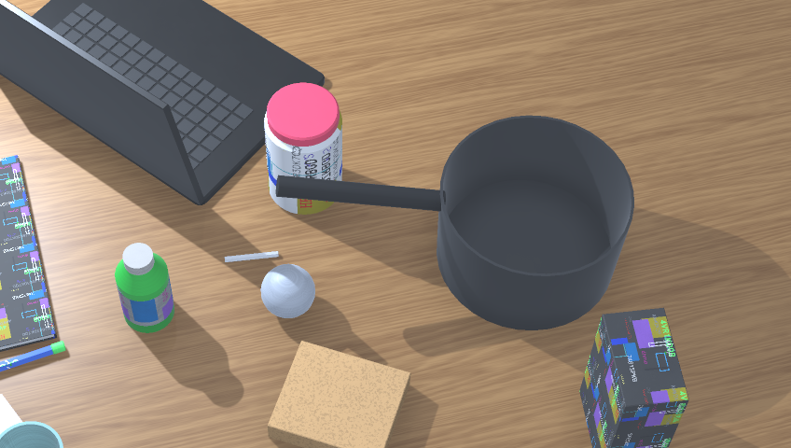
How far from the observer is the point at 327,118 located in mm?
1549

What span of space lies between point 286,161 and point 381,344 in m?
0.216

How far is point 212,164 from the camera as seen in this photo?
1669 mm

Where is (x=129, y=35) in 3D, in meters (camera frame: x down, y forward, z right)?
(-0.223, 1.766, -0.314)

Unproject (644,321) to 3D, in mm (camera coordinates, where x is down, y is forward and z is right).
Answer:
(91, 1406, 233)

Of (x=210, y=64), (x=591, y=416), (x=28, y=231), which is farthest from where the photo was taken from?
(x=210, y=64)

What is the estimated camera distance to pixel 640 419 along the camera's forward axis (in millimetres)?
1384

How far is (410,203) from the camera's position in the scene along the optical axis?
1.525 metres

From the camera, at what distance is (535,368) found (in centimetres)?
155.6

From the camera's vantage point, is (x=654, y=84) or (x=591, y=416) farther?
(x=654, y=84)

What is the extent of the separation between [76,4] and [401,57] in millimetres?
394

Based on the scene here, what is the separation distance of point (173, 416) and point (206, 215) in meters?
0.245

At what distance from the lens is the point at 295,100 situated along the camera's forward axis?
156.1 centimetres

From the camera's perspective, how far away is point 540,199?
65.66 inches

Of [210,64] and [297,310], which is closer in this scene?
[297,310]

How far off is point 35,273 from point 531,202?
1.780 ft

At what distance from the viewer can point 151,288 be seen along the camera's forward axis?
150.0 centimetres
